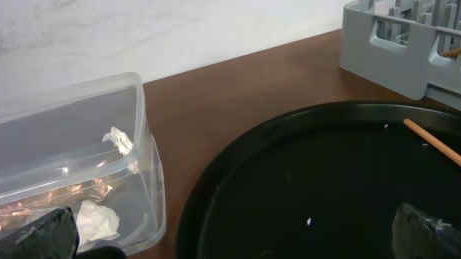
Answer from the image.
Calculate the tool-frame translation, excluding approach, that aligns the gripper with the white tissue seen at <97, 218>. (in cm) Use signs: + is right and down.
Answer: [-12.5, 14.3]
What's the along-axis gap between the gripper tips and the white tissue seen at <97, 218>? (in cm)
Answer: 14.6
